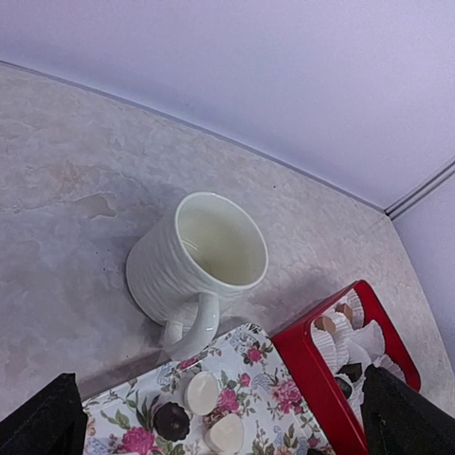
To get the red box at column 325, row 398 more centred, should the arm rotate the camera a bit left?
no
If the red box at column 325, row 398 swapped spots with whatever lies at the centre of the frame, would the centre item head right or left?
right
